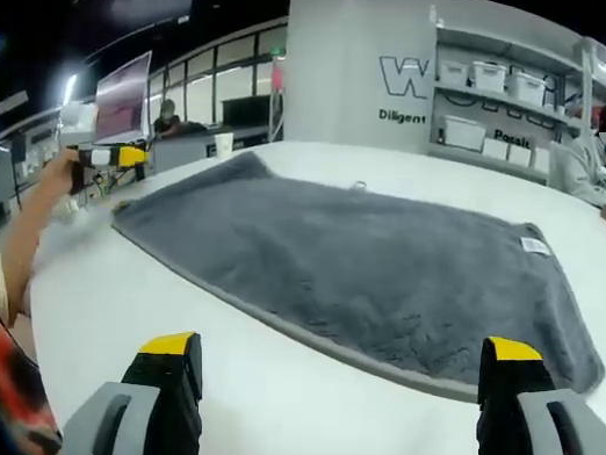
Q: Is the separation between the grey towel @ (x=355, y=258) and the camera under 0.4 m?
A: Yep
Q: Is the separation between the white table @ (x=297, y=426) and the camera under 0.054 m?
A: Nope
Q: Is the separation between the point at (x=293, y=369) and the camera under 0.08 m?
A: Nope
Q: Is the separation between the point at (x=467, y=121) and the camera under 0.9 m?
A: Nope
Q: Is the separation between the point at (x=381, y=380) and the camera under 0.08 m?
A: Nope
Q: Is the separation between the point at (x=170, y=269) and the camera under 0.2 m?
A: Nope
